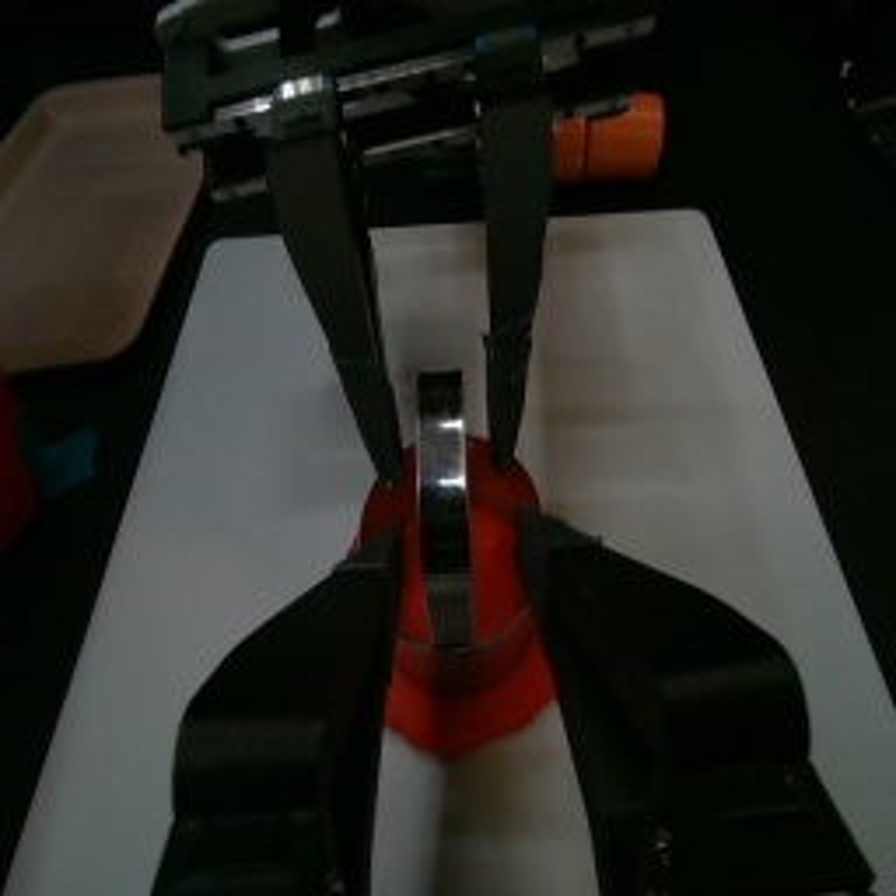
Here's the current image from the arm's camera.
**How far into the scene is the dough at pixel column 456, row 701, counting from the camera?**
16.5 cm

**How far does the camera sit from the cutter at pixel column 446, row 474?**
11.8 cm

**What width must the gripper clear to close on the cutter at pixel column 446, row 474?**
1.1 cm

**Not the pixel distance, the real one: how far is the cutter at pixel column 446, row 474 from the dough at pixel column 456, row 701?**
7.1 cm

